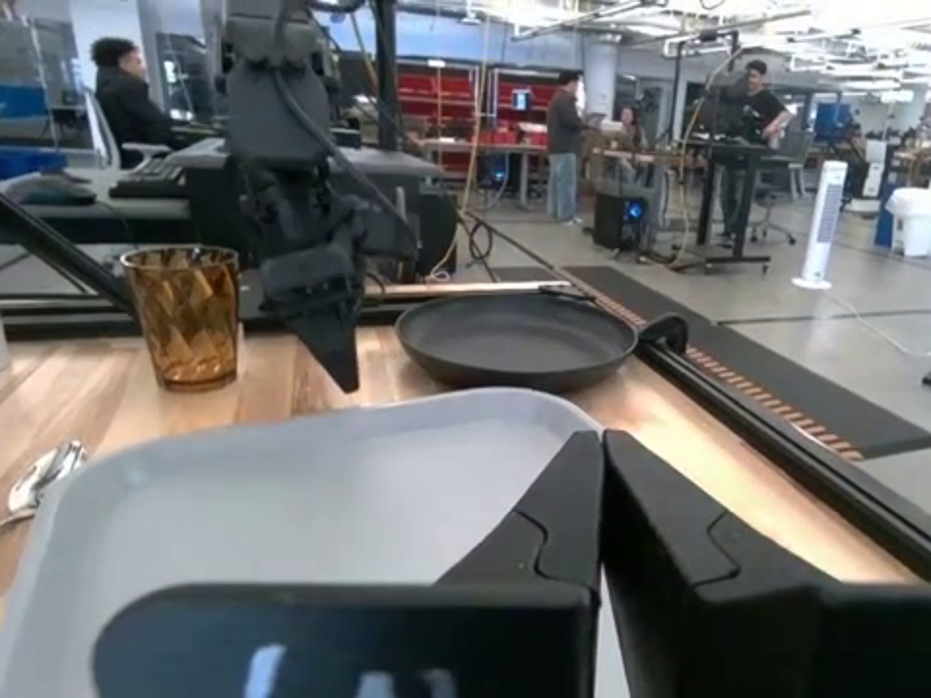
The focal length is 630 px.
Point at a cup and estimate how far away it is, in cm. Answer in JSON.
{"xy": [179, 278], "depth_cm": 50.4}
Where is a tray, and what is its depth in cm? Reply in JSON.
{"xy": [344, 497], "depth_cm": 41.2}
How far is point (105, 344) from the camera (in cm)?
64.7
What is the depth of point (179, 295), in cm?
51.0
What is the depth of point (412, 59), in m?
4.773
